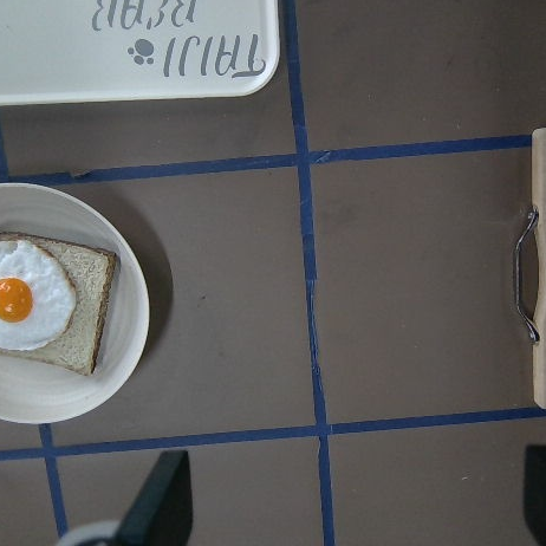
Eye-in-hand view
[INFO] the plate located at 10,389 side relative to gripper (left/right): Left
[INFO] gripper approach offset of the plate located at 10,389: 30.3 cm
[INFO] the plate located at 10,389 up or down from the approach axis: Down
